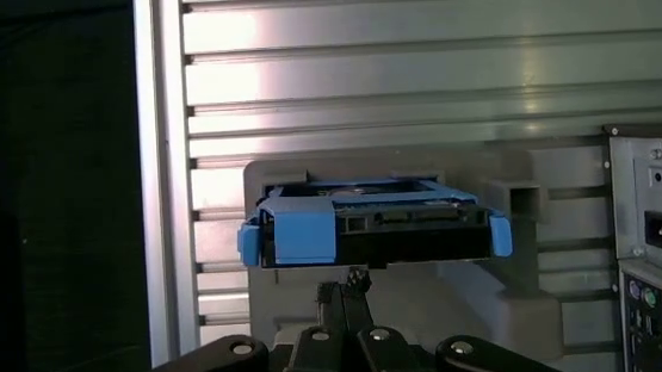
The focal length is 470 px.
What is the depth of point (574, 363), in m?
0.357
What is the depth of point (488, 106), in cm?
36.3
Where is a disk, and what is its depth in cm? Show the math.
Location: (372, 225)
Opposite edges: (240, 228), (507, 218)
Apparent size = sqrt((507 - 240)^2 + (228 - 218)^2) = 267 px
Physical size: about 11.2 cm
Depth = focal length * physical size / apparent size = 470 * 11.2 / 267 = 19.7 cm
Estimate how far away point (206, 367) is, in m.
0.100
